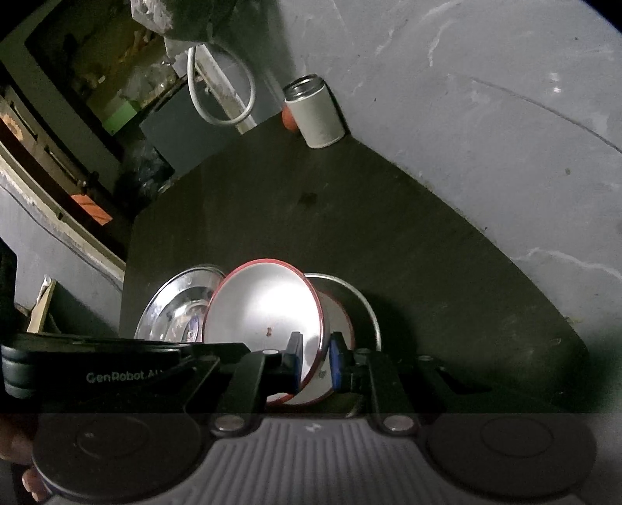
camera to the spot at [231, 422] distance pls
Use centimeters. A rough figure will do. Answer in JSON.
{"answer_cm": 5}
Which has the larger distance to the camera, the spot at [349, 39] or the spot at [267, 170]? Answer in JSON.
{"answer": "spot at [267, 170]"}
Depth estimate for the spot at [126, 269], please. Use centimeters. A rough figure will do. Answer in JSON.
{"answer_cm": 50}
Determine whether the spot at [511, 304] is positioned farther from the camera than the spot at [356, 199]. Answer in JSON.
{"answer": false}
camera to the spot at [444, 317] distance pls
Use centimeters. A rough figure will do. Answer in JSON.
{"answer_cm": 21}
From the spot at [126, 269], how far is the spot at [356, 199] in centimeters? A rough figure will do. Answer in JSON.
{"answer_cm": 47}
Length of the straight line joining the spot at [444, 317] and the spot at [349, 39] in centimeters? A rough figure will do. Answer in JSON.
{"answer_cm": 29}
